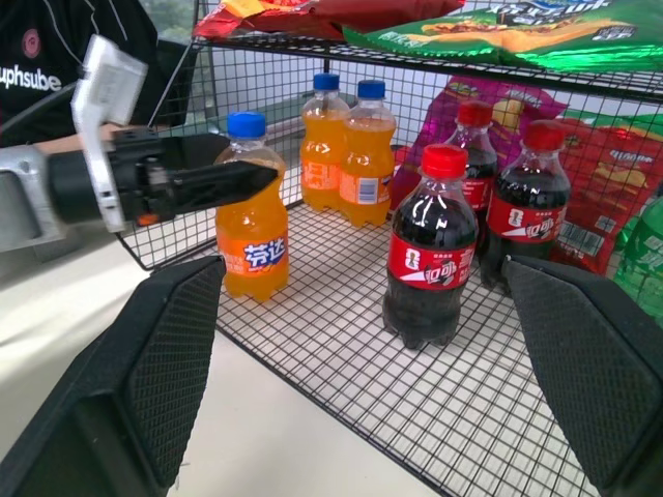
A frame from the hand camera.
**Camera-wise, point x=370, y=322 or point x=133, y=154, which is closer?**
Point x=133, y=154

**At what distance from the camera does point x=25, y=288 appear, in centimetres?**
Approximately 38.2 centimeters

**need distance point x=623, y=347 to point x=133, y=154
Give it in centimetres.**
Approximately 25.4 centimeters

